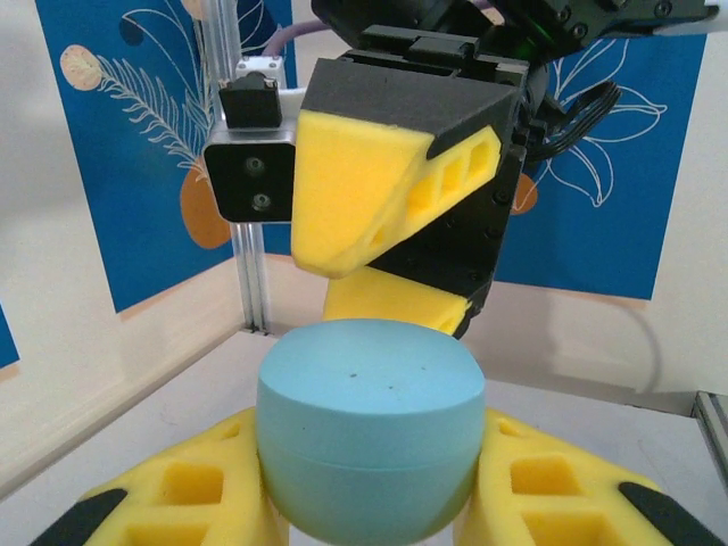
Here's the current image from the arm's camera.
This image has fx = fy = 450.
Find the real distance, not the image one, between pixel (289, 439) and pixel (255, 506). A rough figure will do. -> 1 cm
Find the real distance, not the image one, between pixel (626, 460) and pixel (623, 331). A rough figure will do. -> 19 cm
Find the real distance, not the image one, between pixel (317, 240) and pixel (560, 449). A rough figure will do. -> 6 cm
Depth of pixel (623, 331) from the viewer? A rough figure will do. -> 62 cm
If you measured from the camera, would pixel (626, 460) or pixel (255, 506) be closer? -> pixel (255, 506)
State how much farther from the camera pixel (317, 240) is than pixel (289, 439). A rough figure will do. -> 4 cm
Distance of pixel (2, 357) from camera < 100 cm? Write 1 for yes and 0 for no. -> 1
